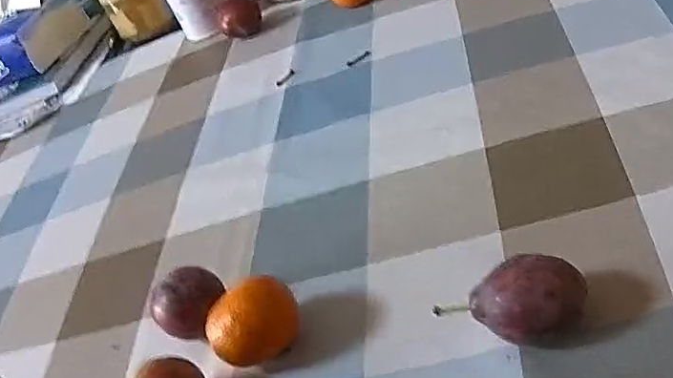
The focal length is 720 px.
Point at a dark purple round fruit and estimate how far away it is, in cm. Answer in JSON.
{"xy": [532, 297], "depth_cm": 24.8}
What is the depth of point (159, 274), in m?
0.38
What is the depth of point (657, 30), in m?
0.38
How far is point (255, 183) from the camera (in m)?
0.41
